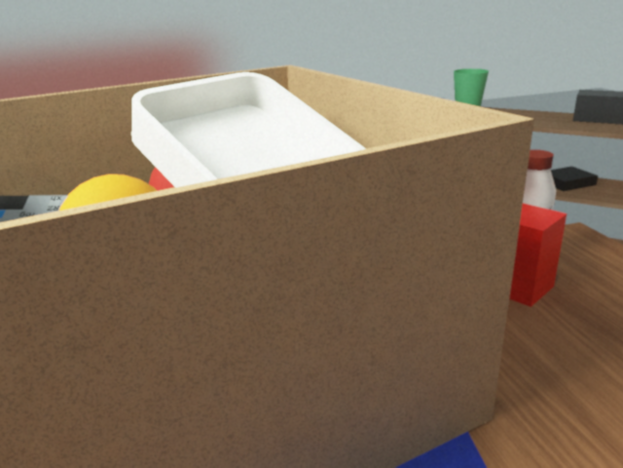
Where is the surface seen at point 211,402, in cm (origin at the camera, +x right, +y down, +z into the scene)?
(-5.0, 8.3, 26.8)

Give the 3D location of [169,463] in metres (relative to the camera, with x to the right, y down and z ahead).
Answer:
(-0.071, 0.114, 0.269)

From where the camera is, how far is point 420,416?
14.08 inches

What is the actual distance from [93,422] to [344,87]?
0.327 m

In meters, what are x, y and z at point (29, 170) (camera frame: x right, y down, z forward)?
(-0.241, -0.055, 0.457)

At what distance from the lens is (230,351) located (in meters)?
0.263

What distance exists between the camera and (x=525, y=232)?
517 millimetres

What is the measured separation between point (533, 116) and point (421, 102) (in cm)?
114.7

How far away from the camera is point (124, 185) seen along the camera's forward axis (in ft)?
1.012

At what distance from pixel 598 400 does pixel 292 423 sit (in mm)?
258

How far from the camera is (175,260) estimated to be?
0.231 meters

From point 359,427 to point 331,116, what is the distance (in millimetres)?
273

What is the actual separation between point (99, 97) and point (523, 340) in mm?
428

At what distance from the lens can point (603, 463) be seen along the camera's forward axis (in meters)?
0.367

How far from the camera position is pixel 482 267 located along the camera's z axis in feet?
1.096

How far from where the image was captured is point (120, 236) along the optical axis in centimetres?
21.5

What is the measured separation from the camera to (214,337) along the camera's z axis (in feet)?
0.838

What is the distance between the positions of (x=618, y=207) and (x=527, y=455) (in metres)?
1.082
